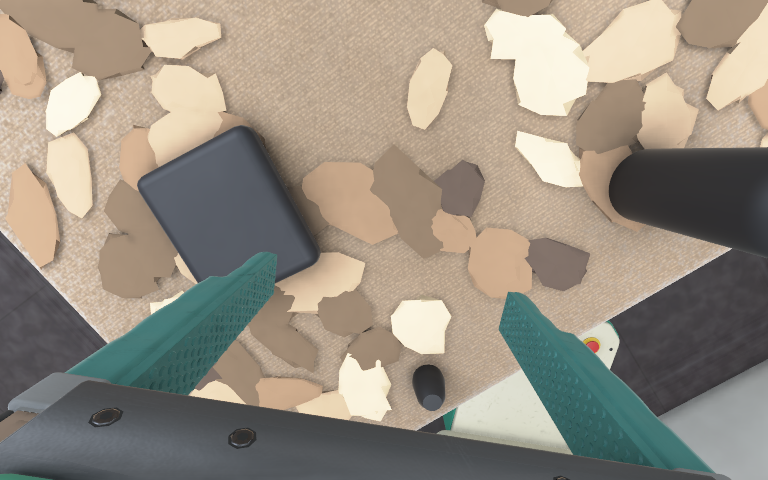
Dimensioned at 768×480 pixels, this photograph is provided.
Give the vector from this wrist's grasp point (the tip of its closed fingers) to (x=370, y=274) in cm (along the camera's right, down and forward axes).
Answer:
(-1.5, 0.0, 11.1)

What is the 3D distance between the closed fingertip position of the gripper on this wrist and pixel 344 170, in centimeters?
12.7

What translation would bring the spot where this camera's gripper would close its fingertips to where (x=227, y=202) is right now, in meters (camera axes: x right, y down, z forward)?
(-0.120, -0.058, 0.068)

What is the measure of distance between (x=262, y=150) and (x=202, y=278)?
111mm

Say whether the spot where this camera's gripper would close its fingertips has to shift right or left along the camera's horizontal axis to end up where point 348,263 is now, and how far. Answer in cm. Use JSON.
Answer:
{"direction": "left", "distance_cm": 3.4}

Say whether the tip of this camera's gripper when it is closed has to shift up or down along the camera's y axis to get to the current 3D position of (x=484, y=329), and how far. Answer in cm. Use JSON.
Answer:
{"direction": "down", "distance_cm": 5.1}

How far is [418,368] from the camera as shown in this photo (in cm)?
33.6

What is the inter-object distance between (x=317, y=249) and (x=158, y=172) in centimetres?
12.9

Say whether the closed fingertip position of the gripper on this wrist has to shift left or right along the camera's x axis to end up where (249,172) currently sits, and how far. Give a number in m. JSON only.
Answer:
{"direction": "left", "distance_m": 0.102}

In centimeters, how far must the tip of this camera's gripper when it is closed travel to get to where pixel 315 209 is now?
12.4

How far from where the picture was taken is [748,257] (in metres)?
1.08

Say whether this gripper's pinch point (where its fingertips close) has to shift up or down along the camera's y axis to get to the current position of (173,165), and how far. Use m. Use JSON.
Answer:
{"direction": "up", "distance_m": 0.084}

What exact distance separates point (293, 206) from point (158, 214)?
3.97 inches

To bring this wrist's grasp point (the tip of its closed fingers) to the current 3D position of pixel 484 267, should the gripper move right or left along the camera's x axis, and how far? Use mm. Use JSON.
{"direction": "right", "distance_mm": 82}

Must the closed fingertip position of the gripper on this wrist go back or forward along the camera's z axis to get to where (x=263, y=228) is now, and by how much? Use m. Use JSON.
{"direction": "forward", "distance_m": 0.073}

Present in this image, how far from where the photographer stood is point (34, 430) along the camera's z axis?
0.06 metres

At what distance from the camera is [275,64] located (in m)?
0.28

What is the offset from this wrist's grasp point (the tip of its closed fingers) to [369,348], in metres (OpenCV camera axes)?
(-0.016, 0.068, 0.123)

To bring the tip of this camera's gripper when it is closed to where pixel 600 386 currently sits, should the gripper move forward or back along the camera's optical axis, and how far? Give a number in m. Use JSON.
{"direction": "back", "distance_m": 0.086}

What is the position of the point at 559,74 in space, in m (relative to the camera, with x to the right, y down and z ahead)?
(0.132, -0.124, 0.275)
